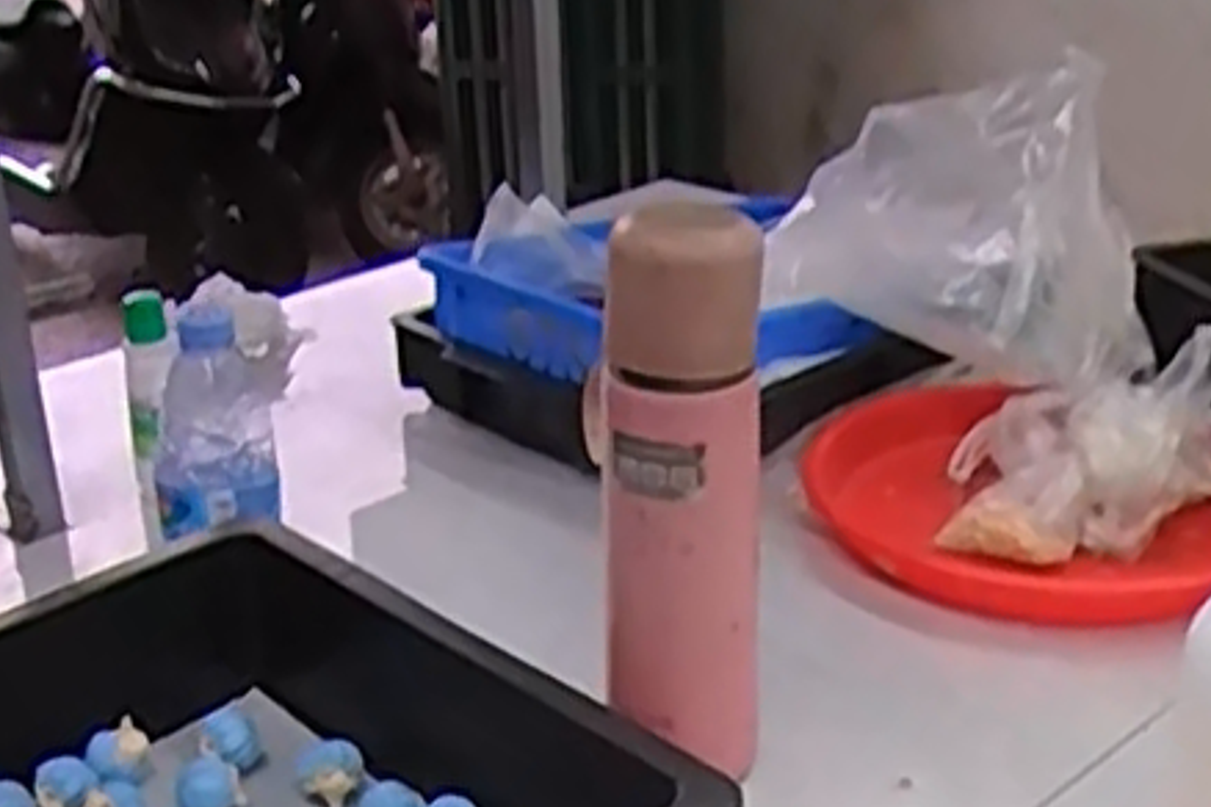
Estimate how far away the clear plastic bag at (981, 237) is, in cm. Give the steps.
Edge pixels: (764, 250), (1133, 250)
Physical size ≈ 23.4 cm
Size in pixels = 1133 − 764 = 369 px
Focal length ≈ 1560 px
Distance = focal length × physical size ÷ size in pixels = 1560 × 23.4 ÷ 369 = 98.9 cm
